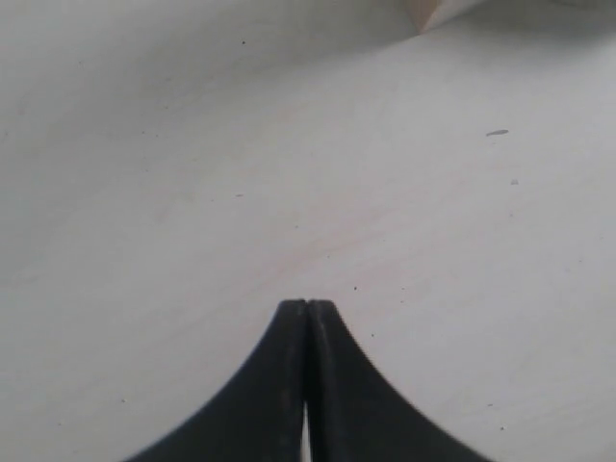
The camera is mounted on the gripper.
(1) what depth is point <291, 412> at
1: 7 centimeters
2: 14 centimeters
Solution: 1
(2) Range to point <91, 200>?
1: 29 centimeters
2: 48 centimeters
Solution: 1
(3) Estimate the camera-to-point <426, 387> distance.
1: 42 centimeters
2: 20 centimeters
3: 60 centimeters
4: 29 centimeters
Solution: 4
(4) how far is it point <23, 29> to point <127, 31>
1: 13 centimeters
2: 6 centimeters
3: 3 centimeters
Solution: 2
